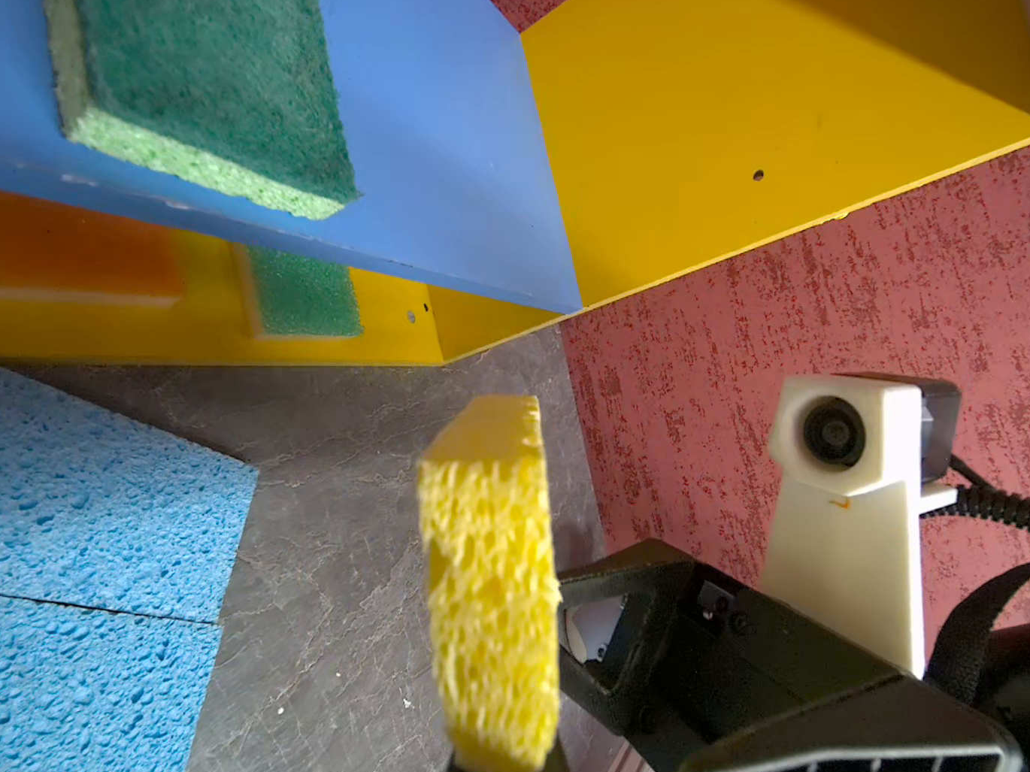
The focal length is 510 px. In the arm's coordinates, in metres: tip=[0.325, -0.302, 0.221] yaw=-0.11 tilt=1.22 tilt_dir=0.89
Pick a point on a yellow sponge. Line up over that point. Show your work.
Yellow sponge: at (498, 552)
Where the gripper would land: (71, 696)
Offset right in the image ~ -0.035 m (as if seen from straight overhead; perspective puts the point's pixel right of the landing spot)
Offset up in the image ~ 0.018 m
Image right, in the arm's axes = (cos(yaw), sin(yaw)) = (cos(-0.11), sin(-0.11)) = (0.994, -0.110)
Image up, in the arm's axes = (-sin(yaw), cos(yaw)) = (0.110, 0.994)
Move = offset right * image right + offset up * image up = -0.035 * (0.994, -0.110) + 0.018 * (0.110, 0.994) = (-0.033, 0.022) m
Goal = tip + move = (0.325, -0.302) + (-0.033, 0.022) = (0.292, -0.280) m
Distance to move = sqrt((-0.033)**2 + 0.022**2) = 0.040 m
Lined up before the move (within 0.02 m)? 0.040 >= 0.02, so no
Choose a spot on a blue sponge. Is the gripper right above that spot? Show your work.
Blue sponge: at (41, 499)
Where the gripper would land: (71, 696)
Offset right in the image ~ -0.029 m
Offset up in the image ~ 0.065 m
Image right, in the arm's axes = (cos(yaw), sin(yaw)) = (cos(-0.11), sin(-0.11)) = (0.994, -0.110)
Image up, in the arm's axes = (-sin(yaw), cos(yaw)) = (0.110, 0.994)
Move = offset right * image right + offset up * image up = -0.029 * (0.994, -0.110) + 0.065 * (0.110, 0.994) = (-0.022, 0.068) m
Goal = tip + move = (0.325, -0.302) + (-0.022, 0.068) = (0.303, -0.234) m
Distance to move = sqrt((-0.022)**2 + 0.068**2) = 0.071 m
Lined up (within 0.02 m)? 0.071 >= 0.02, so no
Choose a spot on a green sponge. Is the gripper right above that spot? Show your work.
Green sponge: at (187, 51)
Where the gripper would land: (71, 696)
Offset right in the image ~ -0.068 m (as if seen from straight overhead; perspective puts the point's pixel right of the landing spot)
Offset up in the image ~ 0.134 m
Image right, in the arm's axes = (cos(yaw), sin(yaw)) = (cos(-0.11), sin(-0.11)) = (0.994, -0.110)
Image up, in the arm's axes = (-sin(yaw), cos(yaw)) = (0.110, 0.994)
Move = offset right * image right + offset up * image up = -0.068 * (0.994, -0.110) + 0.134 * (0.110, 0.994) = (-0.053, 0.141) m
Goal = tip + move = (0.325, -0.302) + (-0.053, 0.141) = (0.272, -0.161) m
Distance to move = sqrt((-0.053)**2 + 0.141**2) = 0.151 m
Lined up (within 0.02 m)? 0.151 >= 0.02, so no
